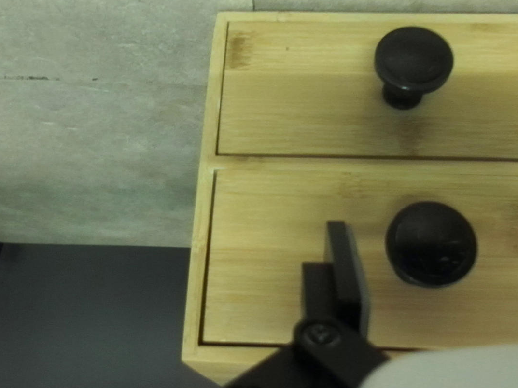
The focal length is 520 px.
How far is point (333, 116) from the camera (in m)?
0.219
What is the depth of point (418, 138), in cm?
21.3
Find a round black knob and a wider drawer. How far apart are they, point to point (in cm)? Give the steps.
Round black knob: at (413, 57), depth ≈ 19.9 cm
Wider drawer: at (303, 107), depth ≈ 22.0 cm
Difference across the image ≈ 4.4 cm
Depth difference = 22.0 − 19.9 = 2.1 cm
Straight-line distance = √(difference across the image² + depth difference²) = √(4.4² + 2.1²) = 4.9 cm
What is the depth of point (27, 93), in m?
0.316
